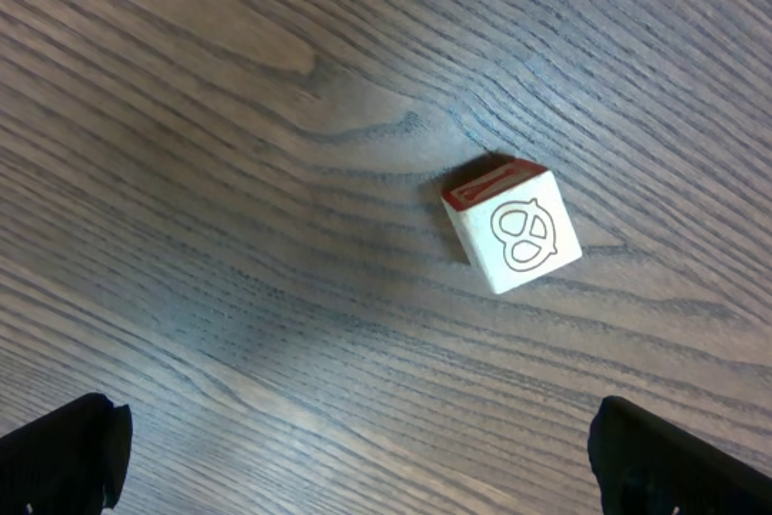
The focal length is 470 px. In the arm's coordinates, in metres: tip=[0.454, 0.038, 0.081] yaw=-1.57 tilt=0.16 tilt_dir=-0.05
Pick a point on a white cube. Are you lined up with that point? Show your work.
White cube: at (508, 212)
Where the gripper would land: (339, 281)
Offset right in the image ≈ 0.050 m
Offset up in the image ≈ 0.033 m
Image right, in the arm's axes = (cos(yaw), sin(yaw)) = (cos(-1.57), sin(-1.57)) = (0.001, -1.000)
Image up, in the arm's axes = (-sin(yaw), cos(yaw)) = (1.000, 0.001)
Move = offset right × image right + offset up × image up = 0.050 × (0.001, -1.000) + 0.033 × (1.000, 0.001) = (0.033, -0.050) m
New position = tip + move = (0.454, 0.038) + (0.033, -0.050) = (0.487, -0.012) m
Length of the move = √(0.033² + (-0.050)²) = 0.060 m
Lined up (within 0.02 m)? 0.060 ≥ 0.02, so no
